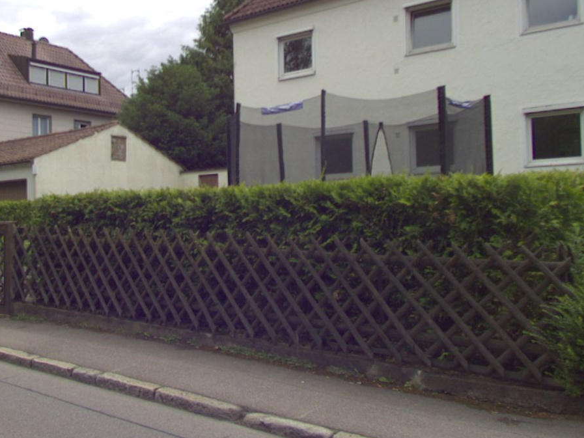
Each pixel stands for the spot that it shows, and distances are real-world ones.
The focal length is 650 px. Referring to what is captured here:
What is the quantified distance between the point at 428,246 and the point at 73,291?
468cm

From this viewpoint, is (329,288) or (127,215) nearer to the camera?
(329,288)

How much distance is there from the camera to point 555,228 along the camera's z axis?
18.4 ft

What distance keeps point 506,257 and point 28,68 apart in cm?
2983

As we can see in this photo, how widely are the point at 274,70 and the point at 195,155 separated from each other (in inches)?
201

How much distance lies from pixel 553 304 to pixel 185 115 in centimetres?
1936

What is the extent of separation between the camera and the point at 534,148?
49.6ft

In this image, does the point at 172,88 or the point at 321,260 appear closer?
the point at 321,260

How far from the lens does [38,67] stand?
1226 inches

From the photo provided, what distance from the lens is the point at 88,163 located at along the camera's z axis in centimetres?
1828

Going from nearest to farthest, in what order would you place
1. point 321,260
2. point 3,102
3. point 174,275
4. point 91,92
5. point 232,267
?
point 321,260
point 232,267
point 174,275
point 3,102
point 91,92

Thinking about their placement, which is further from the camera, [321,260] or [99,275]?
[99,275]

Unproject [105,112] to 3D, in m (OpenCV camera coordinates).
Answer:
(-9.84, -5.49, 33.29)

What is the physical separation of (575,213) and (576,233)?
6.2 inches

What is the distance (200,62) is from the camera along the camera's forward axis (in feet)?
85.4

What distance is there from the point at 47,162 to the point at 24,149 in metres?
2.39

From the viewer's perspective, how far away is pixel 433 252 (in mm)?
5966

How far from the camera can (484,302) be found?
543 cm

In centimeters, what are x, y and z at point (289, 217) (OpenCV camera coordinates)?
(-4, -2, 675)

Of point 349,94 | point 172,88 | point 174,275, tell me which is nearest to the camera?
point 174,275

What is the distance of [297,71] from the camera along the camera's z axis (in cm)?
1804

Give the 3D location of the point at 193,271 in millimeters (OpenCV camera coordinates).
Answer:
(-1096, 561, 7150)

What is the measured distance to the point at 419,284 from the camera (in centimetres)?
613
